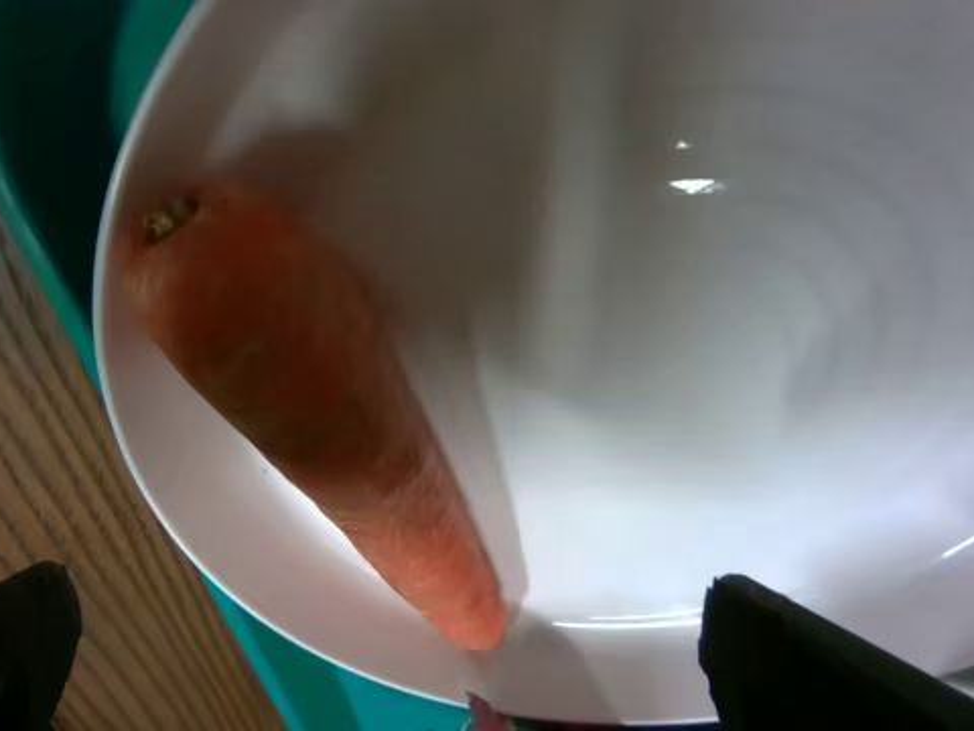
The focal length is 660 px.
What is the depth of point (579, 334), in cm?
11.6
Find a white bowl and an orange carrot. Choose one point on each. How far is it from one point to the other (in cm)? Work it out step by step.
White bowl: at (680, 204), depth ≈ 10.1 cm
Orange carrot: at (248, 295), depth ≈ 8.3 cm
Gap across the image ≈ 6.4 cm
Depth gap = 10.1 − 8.3 = 1.8 cm
Straight-line distance = √(gap across the image² + depth gap²) = √(6.4² + 1.8²) = 6.6 cm
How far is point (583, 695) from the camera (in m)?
0.165
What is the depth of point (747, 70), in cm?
8.7
